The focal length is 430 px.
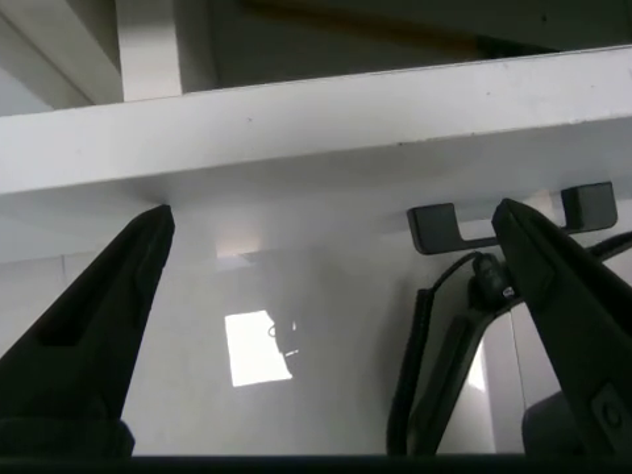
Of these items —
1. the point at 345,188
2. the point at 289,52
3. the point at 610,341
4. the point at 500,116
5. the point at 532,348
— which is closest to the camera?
the point at 610,341

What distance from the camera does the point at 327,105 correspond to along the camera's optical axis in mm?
107

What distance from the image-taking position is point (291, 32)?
290 millimetres

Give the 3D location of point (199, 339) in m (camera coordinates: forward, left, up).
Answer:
(0.603, 0.165, -0.145)

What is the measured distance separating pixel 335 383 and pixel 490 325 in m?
0.290

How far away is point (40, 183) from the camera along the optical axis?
105mm

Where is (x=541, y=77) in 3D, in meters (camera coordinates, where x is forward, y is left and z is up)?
(0.110, -0.056, 0.040)

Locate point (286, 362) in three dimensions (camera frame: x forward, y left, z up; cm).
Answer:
(62.0, 4.4, -18.2)

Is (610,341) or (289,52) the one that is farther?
(289,52)

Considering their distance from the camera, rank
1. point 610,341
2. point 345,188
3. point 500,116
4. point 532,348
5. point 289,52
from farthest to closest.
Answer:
point 532,348 > point 289,52 > point 345,188 > point 500,116 > point 610,341

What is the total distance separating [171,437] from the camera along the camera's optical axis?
0.588m

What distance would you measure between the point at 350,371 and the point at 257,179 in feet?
1.821

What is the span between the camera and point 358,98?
0.352ft

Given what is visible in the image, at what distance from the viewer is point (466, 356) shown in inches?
15.75

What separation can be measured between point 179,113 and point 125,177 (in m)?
0.021

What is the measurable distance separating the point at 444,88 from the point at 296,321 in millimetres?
554

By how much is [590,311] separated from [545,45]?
28.4cm

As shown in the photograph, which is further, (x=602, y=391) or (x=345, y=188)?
(x=345, y=188)

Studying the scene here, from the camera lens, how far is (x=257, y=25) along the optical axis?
0.287 meters

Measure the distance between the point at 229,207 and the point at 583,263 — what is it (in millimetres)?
108

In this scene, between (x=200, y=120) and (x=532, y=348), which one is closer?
(x=200, y=120)

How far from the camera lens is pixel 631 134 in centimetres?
12.8

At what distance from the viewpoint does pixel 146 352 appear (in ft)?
1.936
